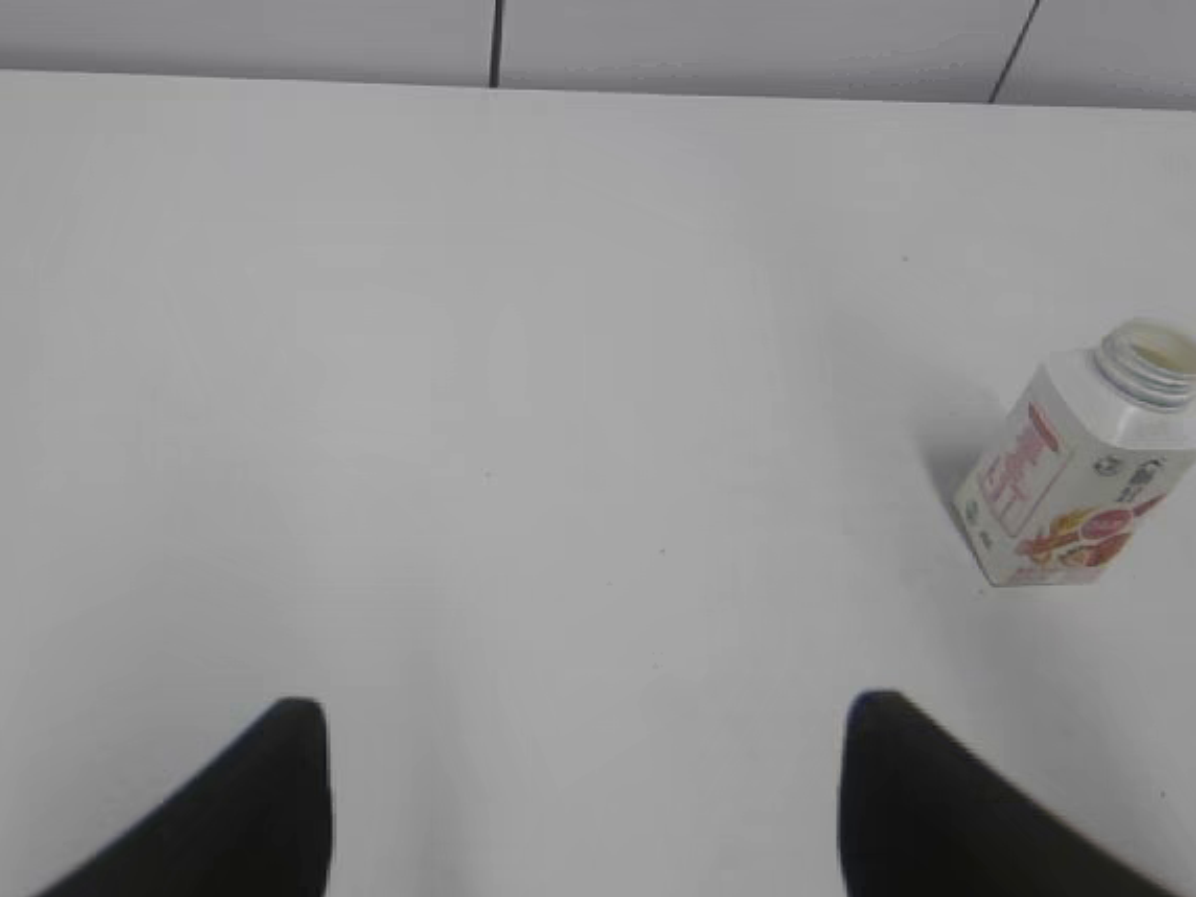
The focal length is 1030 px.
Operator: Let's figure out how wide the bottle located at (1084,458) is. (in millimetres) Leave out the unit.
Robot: 68
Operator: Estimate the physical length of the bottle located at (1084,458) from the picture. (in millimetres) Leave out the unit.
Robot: 129
